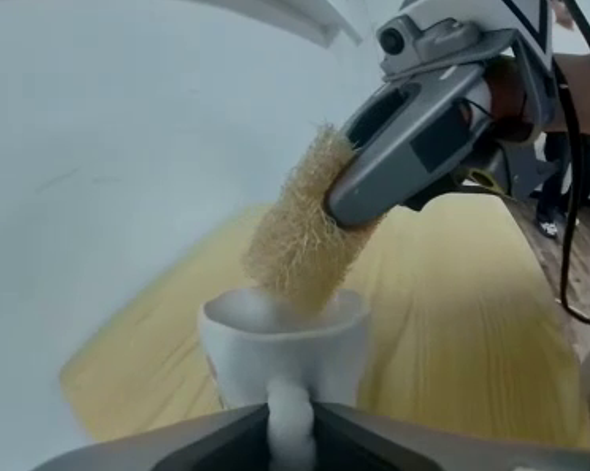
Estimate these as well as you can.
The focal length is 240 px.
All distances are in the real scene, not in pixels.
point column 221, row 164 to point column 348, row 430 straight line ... 639 mm
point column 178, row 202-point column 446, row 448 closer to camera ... point column 446, row 448
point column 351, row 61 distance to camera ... 1172 mm
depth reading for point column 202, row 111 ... 541 mm
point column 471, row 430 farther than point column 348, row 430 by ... 44 mm
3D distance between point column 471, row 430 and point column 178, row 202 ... 568 mm
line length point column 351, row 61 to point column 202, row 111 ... 1040 mm
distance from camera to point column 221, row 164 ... 610 mm
